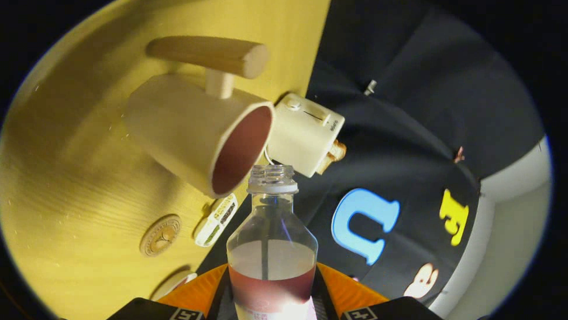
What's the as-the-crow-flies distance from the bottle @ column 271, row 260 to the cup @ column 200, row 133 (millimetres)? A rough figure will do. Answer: 83 millimetres
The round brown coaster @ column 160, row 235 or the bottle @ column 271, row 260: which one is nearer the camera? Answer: The bottle
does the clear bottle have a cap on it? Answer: no, its top is open with the threads showing.
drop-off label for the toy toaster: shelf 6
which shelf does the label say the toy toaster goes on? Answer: shelf 6
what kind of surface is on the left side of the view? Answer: a yellowish wood-grain surface
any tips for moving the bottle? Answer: keep it upright and move it slowly, since it's uncapped and could spill.
